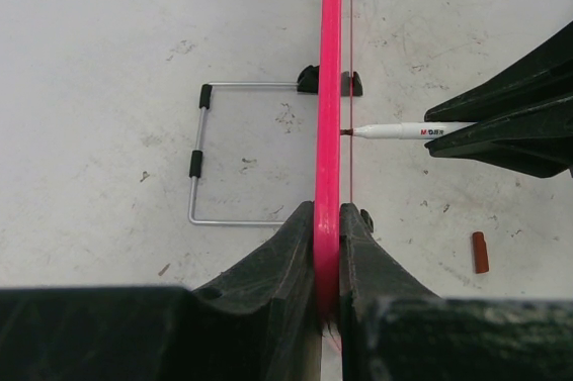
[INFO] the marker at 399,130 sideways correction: 0.034 meters to the right.
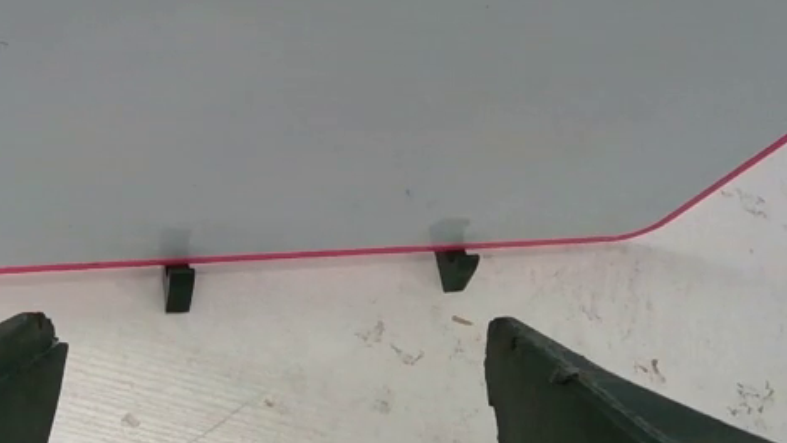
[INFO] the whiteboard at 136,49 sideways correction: 0.045 meters to the left.
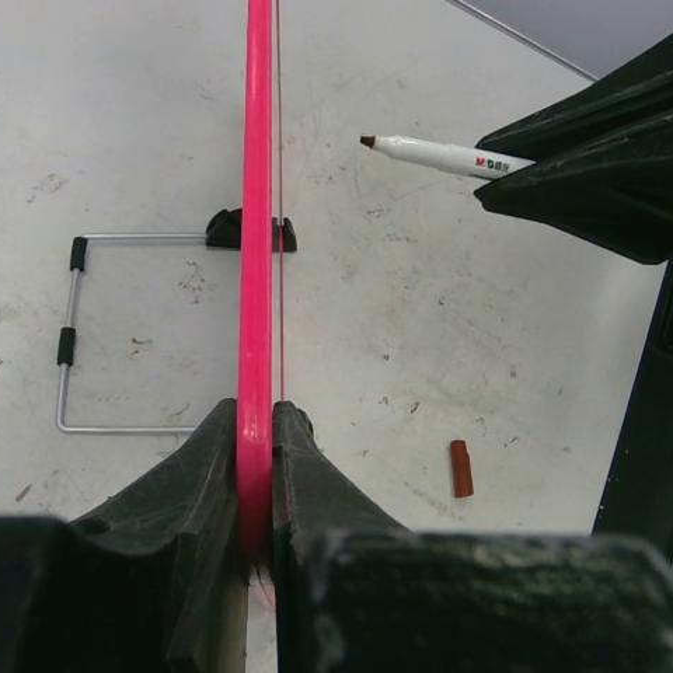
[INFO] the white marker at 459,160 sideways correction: 0.066 meters to the right.
